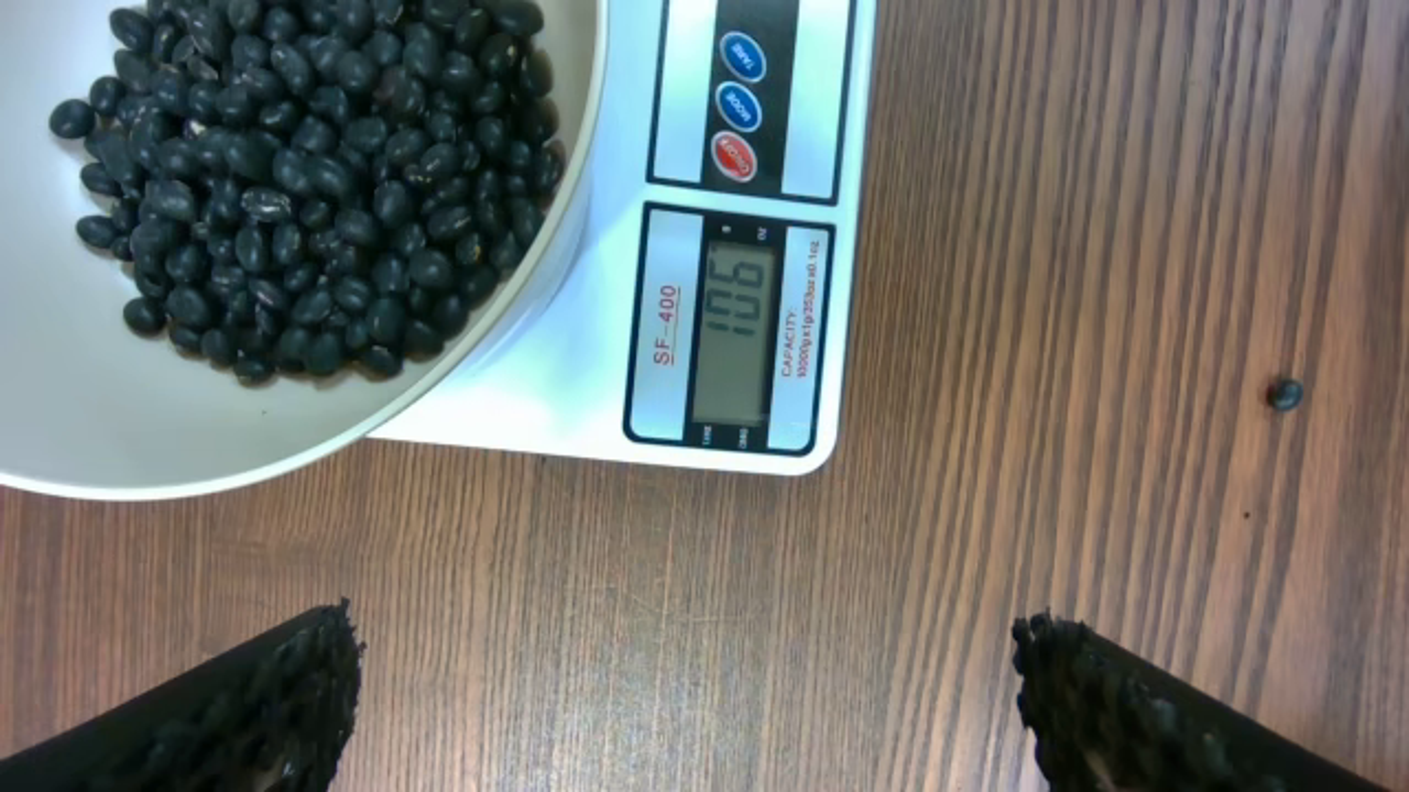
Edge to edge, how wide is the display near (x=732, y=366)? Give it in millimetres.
19 millimetres
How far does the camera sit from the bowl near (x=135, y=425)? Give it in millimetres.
151 millimetres
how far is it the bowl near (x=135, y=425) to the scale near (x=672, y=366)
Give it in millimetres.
124 millimetres
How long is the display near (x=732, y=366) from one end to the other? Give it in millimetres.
51 millimetres
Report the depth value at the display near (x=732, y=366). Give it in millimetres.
204 millimetres
